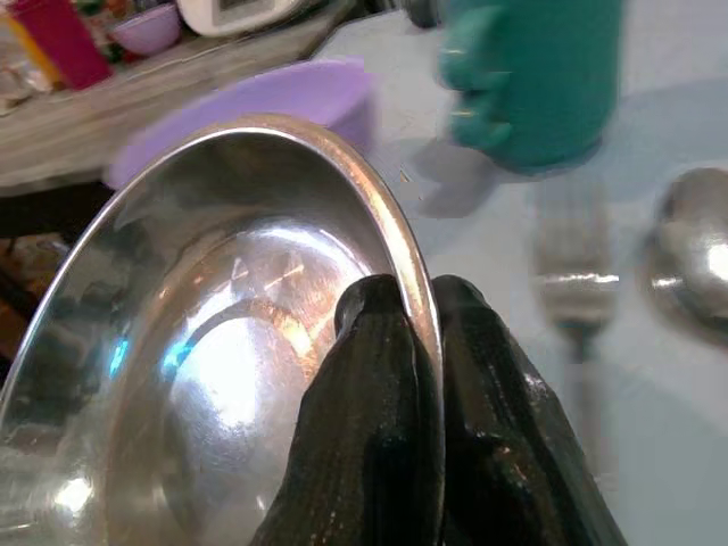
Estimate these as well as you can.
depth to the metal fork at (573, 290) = 0.160 m
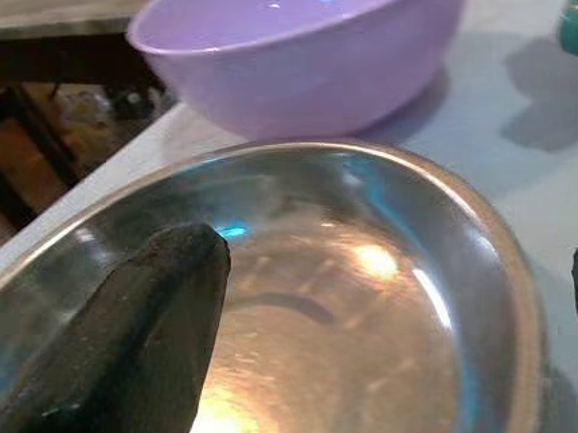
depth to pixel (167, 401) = 0.074 m
